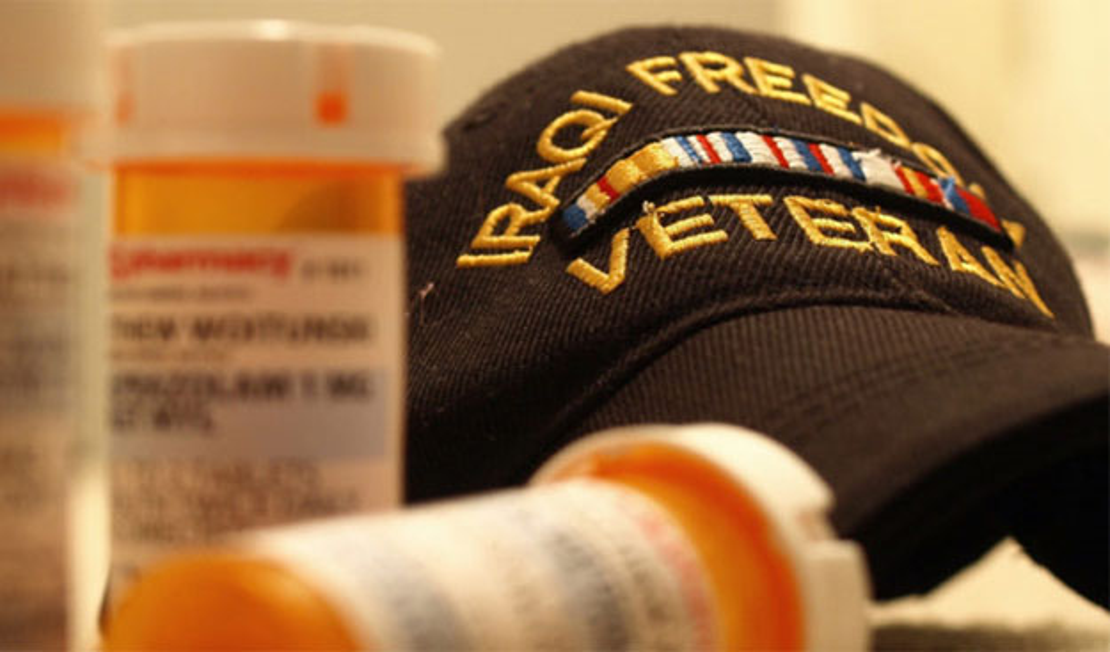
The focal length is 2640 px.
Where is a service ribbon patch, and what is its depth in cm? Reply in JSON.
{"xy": [768, 157], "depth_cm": 47.3}
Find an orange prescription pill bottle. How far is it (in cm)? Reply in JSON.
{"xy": [258, 272], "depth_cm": 33.3}
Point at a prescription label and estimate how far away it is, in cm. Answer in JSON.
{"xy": [251, 384], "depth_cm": 33.2}
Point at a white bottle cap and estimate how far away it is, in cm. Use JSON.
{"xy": [276, 95], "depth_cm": 33.0}
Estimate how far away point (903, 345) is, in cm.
41.3
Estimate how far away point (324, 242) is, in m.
0.334
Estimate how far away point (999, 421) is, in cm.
37.9
